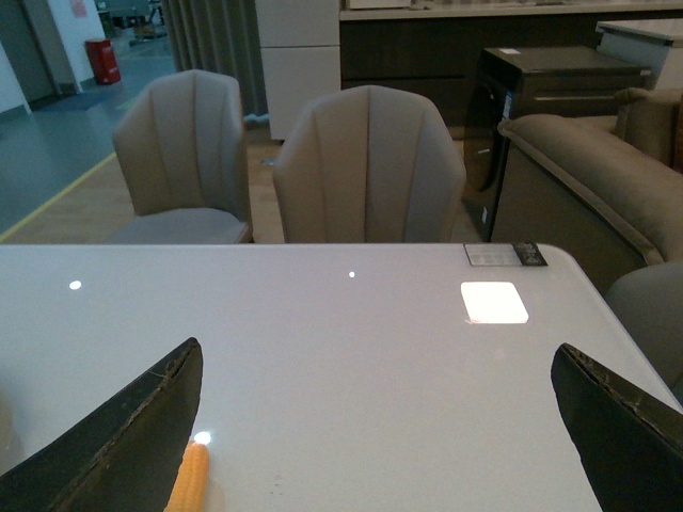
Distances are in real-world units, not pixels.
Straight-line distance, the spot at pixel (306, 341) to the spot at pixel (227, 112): 83 cm.
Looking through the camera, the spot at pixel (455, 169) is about 96 cm away.
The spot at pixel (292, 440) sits 47 cm from the camera.
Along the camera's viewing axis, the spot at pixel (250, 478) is 43 cm out.
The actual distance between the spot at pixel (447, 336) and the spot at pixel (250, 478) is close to 33 cm.
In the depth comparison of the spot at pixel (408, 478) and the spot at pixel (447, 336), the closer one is the spot at pixel (408, 478).
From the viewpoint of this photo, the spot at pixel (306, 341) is 61 cm away.
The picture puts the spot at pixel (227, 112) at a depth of 118 cm.
